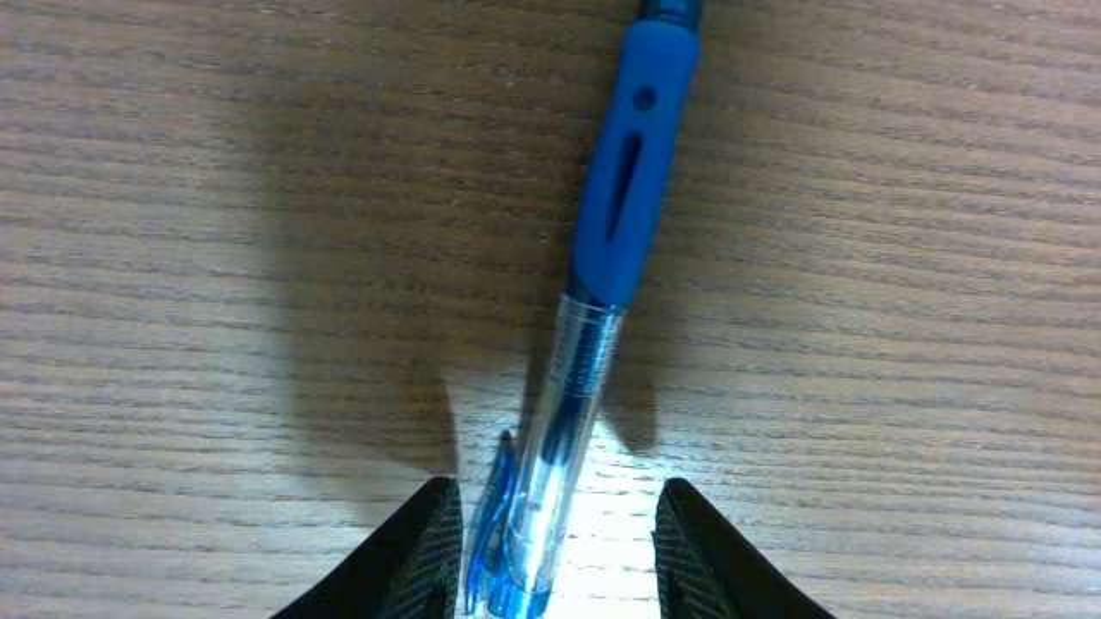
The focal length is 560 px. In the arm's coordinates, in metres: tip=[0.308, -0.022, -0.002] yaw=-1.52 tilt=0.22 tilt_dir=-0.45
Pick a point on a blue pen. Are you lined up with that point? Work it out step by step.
Blue pen: pixel (628, 169)
Where the gripper would land: (546, 495)
Offset right in the picture ≈ 0.011 m
Offset up in the picture ≈ 0.057 m
Picture right, in the arm's axes = (cos(yaw), sin(yaw)) = (cos(-1.52), sin(-1.52)) = (0.051, -0.999)
Picture up, in the arm's axes = (-sin(yaw), cos(yaw)) = (0.999, 0.051)
Move = offset right × picture right + offset up × picture up = 0.011 × (0.051, -0.999) + 0.057 × (0.999, 0.051) = (0.058, -0.008) m
Target = tip + move = (0.308, -0.022) + (0.058, -0.008) = (0.366, -0.030) m
Distance to move = √(0.058² + (-0.008)²) = 0.059 m
Lined up (within 0.02 m)? 0.059 ≥ 0.02, so no
